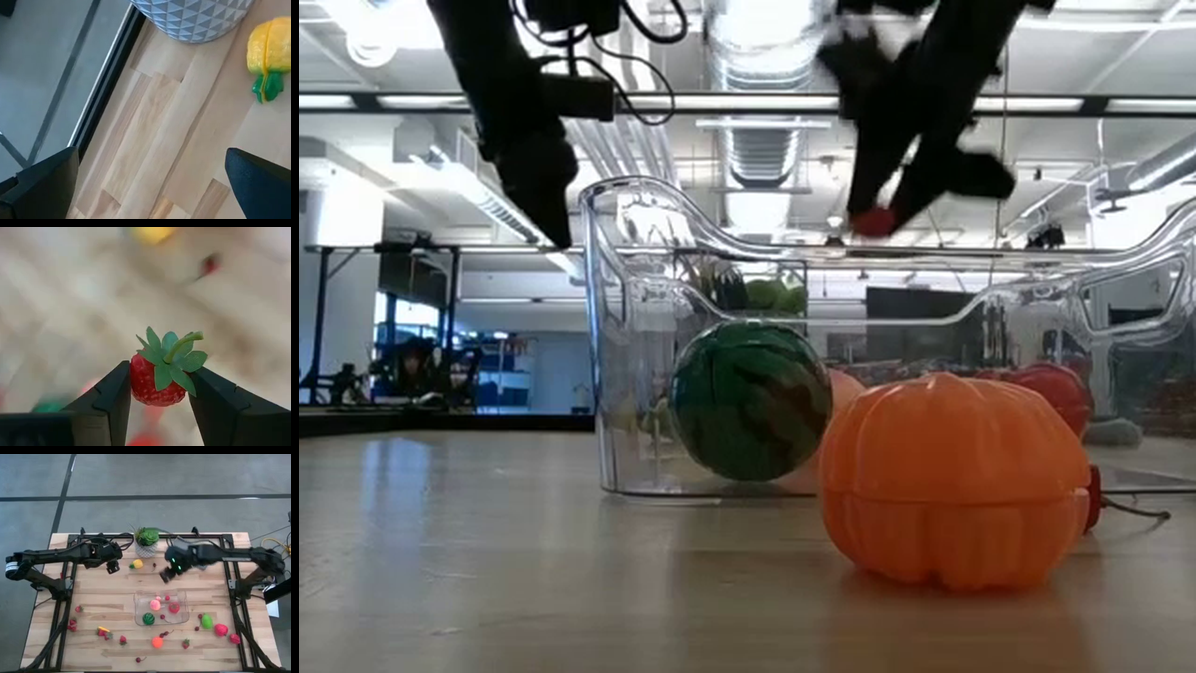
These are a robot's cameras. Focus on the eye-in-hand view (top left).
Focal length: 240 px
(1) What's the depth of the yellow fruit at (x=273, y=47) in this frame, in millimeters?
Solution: 225 millimeters
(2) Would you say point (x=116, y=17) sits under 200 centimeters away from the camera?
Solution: yes
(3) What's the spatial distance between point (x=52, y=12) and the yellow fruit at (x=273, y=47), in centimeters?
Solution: 201.5 centimeters
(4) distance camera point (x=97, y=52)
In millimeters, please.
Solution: 1553 millimeters
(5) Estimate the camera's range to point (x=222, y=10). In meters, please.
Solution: 0.243 meters
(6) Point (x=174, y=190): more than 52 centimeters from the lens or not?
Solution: no
